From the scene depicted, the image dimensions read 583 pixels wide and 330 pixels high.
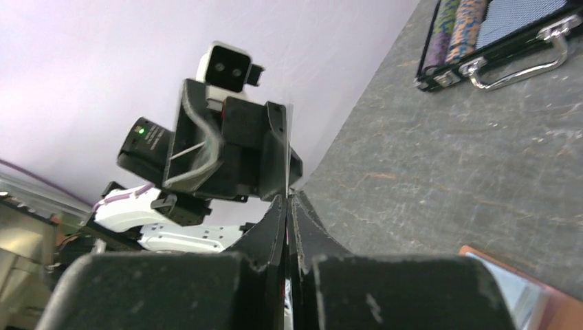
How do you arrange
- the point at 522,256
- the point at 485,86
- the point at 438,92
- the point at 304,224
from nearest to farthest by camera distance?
the point at 304,224
the point at 522,256
the point at 485,86
the point at 438,92

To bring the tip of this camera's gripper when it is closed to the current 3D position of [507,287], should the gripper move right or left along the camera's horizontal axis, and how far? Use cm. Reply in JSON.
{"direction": "right", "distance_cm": 19.7}

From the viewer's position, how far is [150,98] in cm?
71.0

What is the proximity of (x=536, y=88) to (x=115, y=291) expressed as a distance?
0.45 meters

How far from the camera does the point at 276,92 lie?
0.76 m

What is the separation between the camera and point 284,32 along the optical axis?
719mm

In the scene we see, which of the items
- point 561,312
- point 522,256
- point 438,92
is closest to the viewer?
point 561,312

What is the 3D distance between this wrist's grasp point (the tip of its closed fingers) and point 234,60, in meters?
0.20

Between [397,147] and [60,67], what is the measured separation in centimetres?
73.7

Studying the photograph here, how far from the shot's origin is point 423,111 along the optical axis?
19.57 inches

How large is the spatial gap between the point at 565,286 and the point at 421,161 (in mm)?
233

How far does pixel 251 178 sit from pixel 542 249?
27.2 centimetres

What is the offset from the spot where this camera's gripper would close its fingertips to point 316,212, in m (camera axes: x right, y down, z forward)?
(0.060, 0.086, 0.512)

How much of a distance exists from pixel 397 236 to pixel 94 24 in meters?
0.74

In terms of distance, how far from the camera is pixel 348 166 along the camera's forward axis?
633 mm

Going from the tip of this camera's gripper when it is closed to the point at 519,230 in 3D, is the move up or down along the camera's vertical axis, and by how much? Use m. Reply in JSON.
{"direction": "down", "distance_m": 0.046}

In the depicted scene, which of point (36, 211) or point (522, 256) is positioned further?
point (36, 211)

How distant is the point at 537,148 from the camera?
309 millimetres

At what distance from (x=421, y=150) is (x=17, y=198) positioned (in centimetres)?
90.2

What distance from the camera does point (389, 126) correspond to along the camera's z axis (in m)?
0.56

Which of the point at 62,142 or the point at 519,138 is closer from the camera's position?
the point at 519,138

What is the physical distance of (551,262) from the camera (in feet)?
0.84

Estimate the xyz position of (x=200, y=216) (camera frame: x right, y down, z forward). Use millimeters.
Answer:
(-115, 64, 379)

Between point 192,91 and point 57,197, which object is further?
point 57,197

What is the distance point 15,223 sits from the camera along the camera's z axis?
0.66 metres

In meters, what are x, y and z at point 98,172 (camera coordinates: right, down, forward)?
(-0.483, 0.015, 0.744)

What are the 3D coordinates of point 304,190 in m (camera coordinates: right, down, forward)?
(0.038, 0.063, 0.767)
